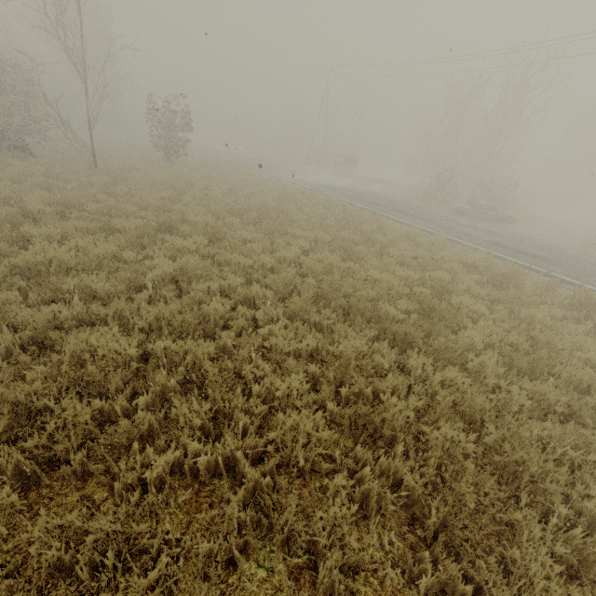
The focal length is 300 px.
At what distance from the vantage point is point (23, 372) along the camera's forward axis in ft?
12.1

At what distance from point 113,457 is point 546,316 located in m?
8.53

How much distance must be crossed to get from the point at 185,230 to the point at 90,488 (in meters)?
7.12

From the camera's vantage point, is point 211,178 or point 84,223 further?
point 211,178

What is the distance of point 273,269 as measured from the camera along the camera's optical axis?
26.4ft

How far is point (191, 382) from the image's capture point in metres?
4.34

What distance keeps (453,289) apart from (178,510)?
7.73m

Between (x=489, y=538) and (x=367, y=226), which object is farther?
(x=367, y=226)

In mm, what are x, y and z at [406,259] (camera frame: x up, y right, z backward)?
(1215, 3410, -9367)

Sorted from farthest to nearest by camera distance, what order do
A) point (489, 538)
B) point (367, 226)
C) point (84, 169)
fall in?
1. point (84, 169)
2. point (367, 226)
3. point (489, 538)

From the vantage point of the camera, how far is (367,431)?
12.2ft

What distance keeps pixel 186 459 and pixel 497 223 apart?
79.9 feet

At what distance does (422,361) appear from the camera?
15.3ft

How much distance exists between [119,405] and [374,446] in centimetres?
317

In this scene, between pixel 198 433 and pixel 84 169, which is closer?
pixel 198 433

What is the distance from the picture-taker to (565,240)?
18250 millimetres

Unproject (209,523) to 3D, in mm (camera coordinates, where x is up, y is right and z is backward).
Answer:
(-2137, -842, -2820)

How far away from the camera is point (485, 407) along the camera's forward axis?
162 inches

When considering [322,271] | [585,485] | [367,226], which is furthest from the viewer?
[367,226]

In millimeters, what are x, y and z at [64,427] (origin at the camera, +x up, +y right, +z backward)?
(-1381, -2480, -3168)

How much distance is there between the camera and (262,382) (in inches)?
160

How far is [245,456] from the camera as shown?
10.9ft
